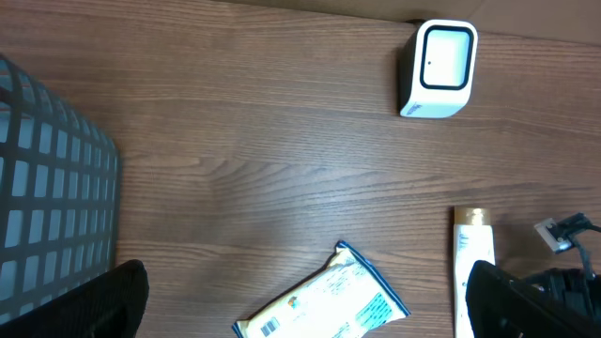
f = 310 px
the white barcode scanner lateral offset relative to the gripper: right: 18.5 cm
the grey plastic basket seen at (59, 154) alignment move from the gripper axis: left: 21.5 cm, down: 3.3 cm
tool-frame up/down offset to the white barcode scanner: up: 2.7 cm
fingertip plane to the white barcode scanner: 37.3 cm
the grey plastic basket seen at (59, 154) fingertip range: 28.0 cm
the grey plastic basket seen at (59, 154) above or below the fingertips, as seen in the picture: above
